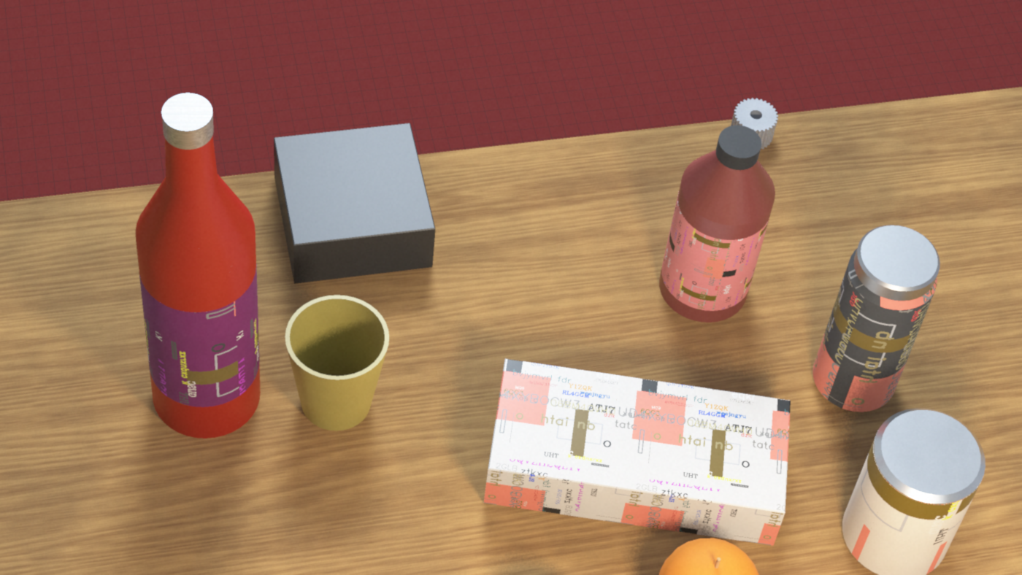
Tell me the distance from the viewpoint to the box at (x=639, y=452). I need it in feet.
4.7 ft

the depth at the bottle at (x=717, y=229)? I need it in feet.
4.8 ft

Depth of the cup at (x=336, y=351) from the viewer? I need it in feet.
4.9 ft

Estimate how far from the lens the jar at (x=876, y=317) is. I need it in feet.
4.7 ft

